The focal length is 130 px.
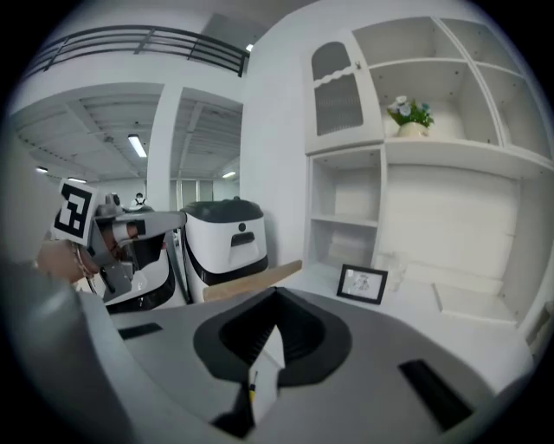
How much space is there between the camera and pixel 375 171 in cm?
50.7

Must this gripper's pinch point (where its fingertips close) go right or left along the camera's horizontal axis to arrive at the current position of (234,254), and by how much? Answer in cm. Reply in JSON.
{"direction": "left", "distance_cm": 26.0}

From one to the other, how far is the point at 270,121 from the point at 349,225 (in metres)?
1.057

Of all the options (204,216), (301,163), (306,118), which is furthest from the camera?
(301,163)

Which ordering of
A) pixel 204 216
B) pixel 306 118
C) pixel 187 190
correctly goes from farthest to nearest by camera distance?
1. pixel 187 190
2. pixel 204 216
3. pixel 306 118

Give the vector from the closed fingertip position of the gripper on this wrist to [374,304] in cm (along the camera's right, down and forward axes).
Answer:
(31.8, 21.4, 21.9)

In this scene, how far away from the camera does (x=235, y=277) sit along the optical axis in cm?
75.2

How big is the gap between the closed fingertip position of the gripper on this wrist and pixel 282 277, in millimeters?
606

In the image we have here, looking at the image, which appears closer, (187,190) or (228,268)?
(228,268)

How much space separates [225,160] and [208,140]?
5.017 feet

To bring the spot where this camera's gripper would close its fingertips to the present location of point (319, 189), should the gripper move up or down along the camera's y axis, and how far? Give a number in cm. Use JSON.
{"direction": "up", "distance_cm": 19.9}

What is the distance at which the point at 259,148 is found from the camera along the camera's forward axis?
1.131 meters

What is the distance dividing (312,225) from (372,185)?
0.361 meters

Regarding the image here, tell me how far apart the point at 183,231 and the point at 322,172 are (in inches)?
35.72

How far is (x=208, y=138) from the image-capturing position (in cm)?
243.9

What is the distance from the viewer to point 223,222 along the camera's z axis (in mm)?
682

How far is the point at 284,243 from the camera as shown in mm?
1010

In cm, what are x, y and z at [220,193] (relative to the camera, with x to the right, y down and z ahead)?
(-265.9, -131.2, 556.2)

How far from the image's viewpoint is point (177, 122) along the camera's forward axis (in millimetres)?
1599

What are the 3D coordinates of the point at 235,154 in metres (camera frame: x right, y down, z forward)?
(-1.342, -2.084, 3.627)

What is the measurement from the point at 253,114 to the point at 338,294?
1.693 m

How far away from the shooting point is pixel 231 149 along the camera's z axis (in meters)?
3.221

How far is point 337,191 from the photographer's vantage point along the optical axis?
66.9cm

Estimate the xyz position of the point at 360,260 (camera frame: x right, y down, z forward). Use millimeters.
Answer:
(426, 197, 599)

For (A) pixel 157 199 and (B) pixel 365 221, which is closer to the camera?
(B) pixel 365 221

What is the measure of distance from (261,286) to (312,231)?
0.351 metres
